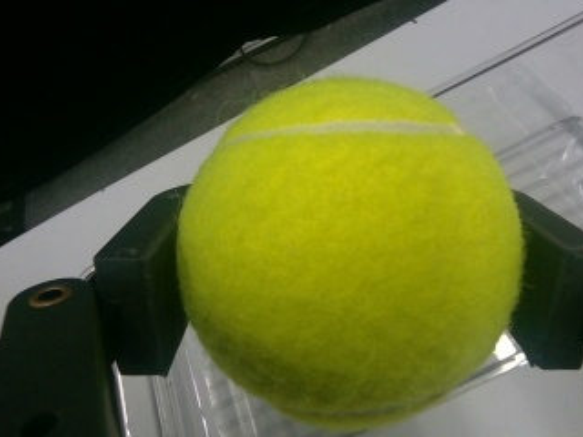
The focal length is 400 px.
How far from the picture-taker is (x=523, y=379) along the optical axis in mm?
167

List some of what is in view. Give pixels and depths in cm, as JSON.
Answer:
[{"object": "yellow-green tennis ball", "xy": [350, 248], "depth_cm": 5.9}]

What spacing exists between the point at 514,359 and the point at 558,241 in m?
0.123

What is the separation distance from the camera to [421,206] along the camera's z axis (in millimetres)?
60

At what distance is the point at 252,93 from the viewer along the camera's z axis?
3.914ft

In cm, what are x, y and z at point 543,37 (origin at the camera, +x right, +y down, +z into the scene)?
(15.5, -11.2, 23.6)

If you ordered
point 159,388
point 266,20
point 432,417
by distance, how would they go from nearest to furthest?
point 432,417, point 159,388, point 266,20

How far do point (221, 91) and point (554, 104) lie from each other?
113.4 centimetres

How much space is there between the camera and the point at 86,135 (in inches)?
44.88

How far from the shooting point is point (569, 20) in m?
0.235

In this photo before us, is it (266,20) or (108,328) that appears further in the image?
(266,20)

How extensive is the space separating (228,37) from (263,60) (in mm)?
165

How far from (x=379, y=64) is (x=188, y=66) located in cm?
96.4

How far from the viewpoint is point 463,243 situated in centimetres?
6.2

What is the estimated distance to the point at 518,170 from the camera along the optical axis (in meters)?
0.206

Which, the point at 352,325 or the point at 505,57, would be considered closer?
the point at 352,325

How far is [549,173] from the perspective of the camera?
0.657ft

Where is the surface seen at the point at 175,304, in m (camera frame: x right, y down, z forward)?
(-0.025, 0.019, 0.086)
